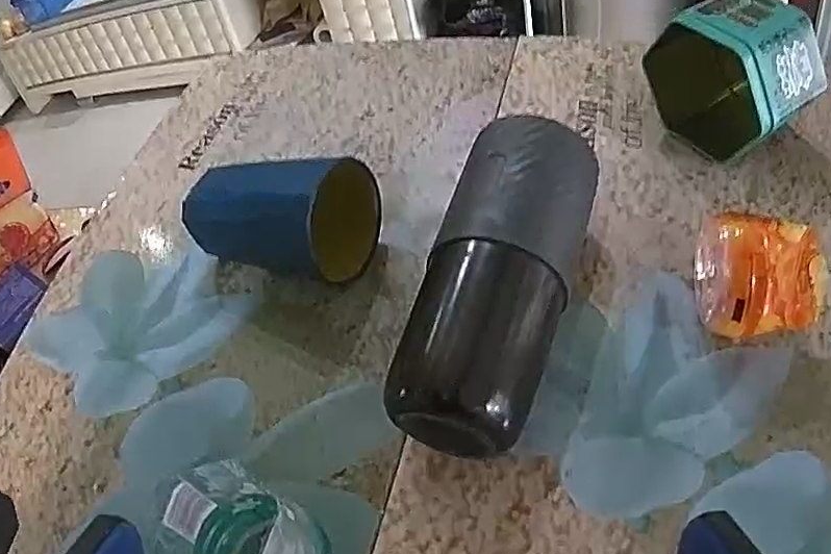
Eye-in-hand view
[request] From the camera's view, does putting your hand on the right side of the teal hexagonal cup located at (732, 75) and pushing move the teal hexagonal cup located at (732, 75) toward the large black tumbler located at (493, 315)?
[reply] Yes.
[request] Does moving the teal hexagonal cup located at (732, 75) to the image centre require decreasing its x-coordinate?
[reply] Yes.
[request] Say the white cabinet located at (201, 28) is blown rightward. Does it drift toward the edge or the middle of the image?
[reply] The middle.
[request] Want the white cabinet located at (201, 28) closer to the image centre? Push it from which side, left or right?
[reply] Left.
